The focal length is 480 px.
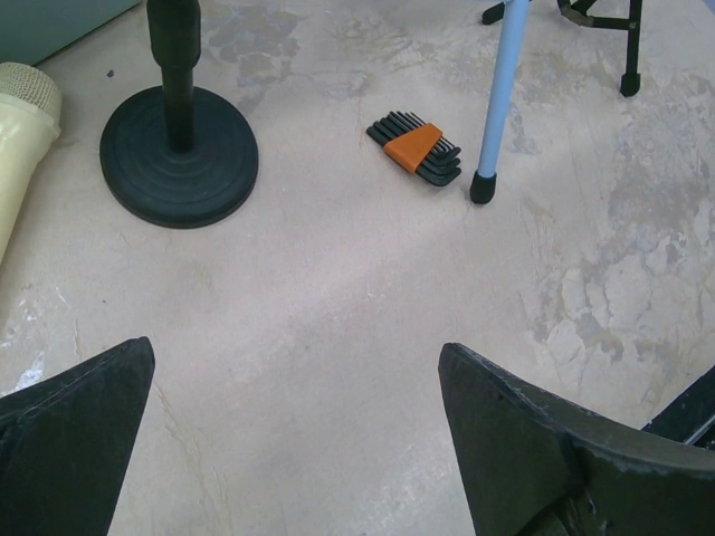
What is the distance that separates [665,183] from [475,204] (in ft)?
0.70

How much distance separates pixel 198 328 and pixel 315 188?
5.41 inches

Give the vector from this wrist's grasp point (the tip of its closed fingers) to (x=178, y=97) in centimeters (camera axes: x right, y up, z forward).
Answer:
(-8.3, 12.3, 12.1)

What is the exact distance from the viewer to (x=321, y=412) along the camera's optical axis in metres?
0.32

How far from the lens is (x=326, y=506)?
30.5 cm

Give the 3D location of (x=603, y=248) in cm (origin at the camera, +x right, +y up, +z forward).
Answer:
(21.4, 1.7, 43.7)

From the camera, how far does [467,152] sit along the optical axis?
42.3cm

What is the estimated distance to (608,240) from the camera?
0.44 metres

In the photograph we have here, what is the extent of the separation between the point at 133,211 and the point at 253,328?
113mm

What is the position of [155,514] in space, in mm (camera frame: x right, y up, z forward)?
(-119, -146, 274)

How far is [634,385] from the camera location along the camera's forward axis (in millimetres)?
405

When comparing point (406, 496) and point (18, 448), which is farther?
point (406, 496)

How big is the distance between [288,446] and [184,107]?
0.725 feet

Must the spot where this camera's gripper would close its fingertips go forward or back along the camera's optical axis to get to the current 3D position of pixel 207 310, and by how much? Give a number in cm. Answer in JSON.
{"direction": "forward", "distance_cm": 17.0}

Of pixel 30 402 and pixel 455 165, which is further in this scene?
pixel 455 165

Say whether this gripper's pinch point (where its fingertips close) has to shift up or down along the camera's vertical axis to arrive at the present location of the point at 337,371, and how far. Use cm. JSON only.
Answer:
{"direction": "down", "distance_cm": 4.6}

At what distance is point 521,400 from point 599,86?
0.49 metres

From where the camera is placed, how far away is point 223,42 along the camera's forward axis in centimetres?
38.1

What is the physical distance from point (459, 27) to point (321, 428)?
0.39 meters

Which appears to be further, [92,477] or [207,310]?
[207,310]

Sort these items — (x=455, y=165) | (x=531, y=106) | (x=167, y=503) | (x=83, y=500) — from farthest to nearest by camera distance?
(x=531, y=106) → (x=455, y=165) → (x=167, y=503) → (x=83, y=500)

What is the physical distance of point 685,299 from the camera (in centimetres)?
44.8

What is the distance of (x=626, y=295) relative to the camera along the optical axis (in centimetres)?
43.0

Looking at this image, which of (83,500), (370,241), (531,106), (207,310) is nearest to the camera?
(83,500)

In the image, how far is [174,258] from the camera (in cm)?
32.0

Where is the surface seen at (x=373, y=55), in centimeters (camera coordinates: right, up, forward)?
(1.3, 18.6, 42.3)

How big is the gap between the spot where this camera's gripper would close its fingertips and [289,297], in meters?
0.19
